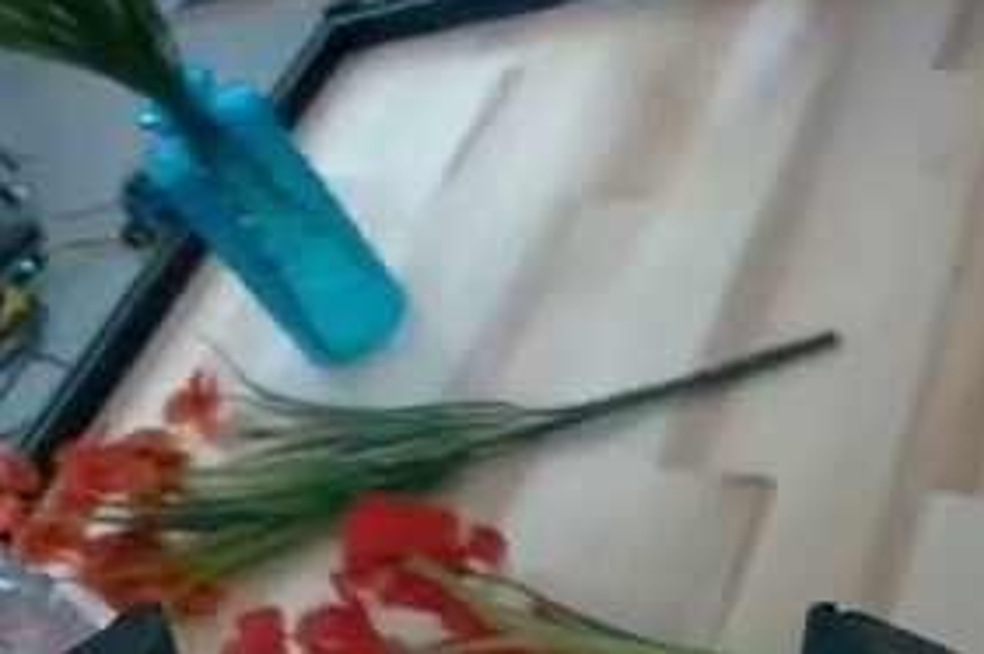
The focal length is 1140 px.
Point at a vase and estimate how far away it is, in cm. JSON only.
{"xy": [232, 173], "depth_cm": 42.8}
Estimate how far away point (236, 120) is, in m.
0.421
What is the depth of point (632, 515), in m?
0.360
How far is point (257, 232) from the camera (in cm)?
44.2
